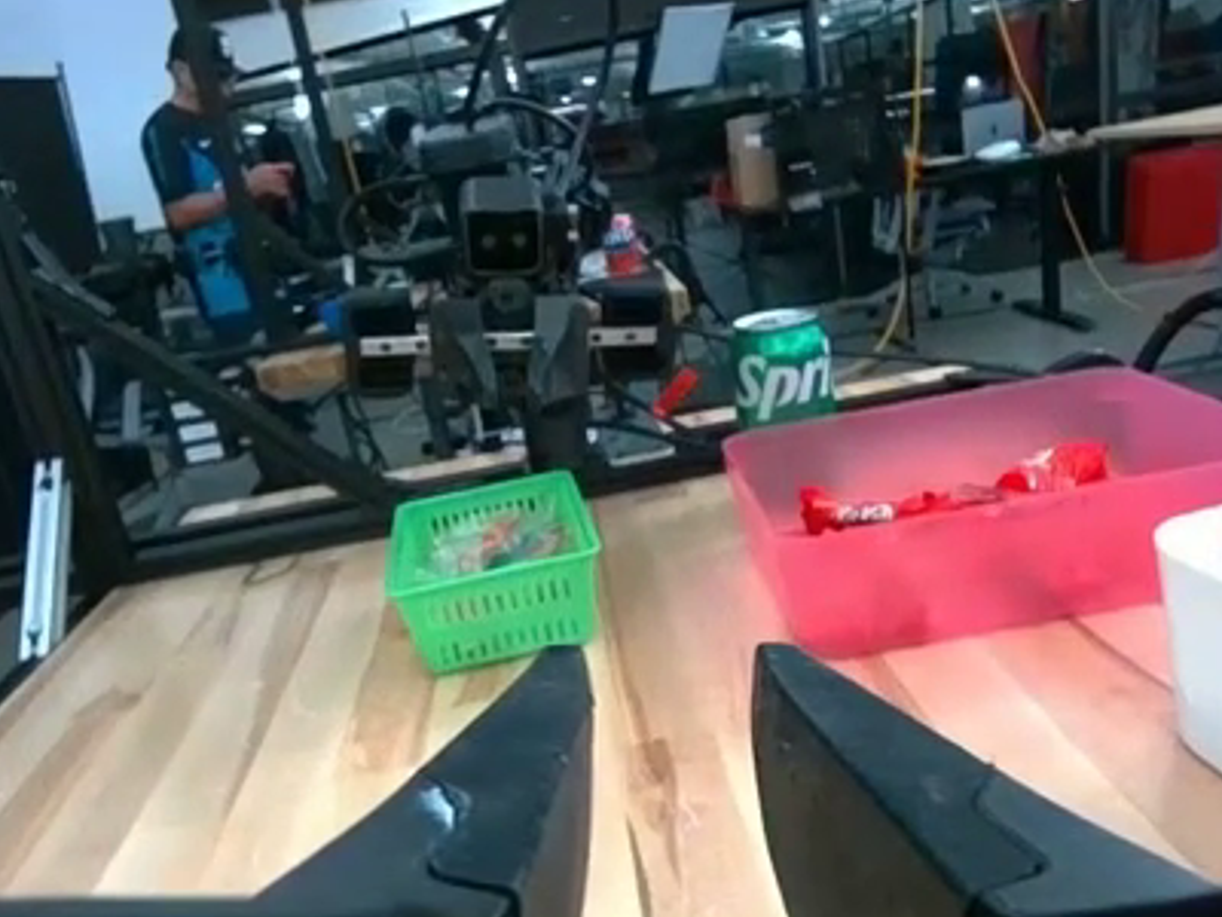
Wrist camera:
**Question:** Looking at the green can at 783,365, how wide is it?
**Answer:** 5.9 cm

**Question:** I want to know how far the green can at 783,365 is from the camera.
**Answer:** 62.6 cm

